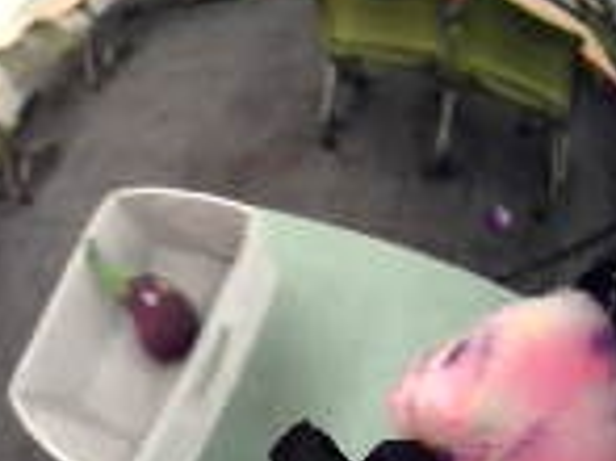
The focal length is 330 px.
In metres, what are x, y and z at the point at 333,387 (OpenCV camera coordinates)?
(0.048, 0.195, 0.429)

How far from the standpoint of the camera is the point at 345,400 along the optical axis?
42.2 cm

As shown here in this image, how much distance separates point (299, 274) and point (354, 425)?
0.216 meters

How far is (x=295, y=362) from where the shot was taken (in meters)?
0.440

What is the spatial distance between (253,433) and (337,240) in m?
0.295

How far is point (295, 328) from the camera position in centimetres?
46.2

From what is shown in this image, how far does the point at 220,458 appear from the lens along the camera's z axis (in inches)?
14.39

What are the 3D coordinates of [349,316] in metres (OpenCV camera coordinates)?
(0.062, 0.112, 0.476)

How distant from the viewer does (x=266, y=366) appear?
0.433m

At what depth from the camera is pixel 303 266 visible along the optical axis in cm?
50.8

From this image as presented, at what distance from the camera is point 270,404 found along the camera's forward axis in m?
0.409

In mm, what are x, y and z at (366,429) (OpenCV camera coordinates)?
(100, 237, 407)

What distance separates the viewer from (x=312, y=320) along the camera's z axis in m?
0.470

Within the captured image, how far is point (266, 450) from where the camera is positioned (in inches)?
14.94
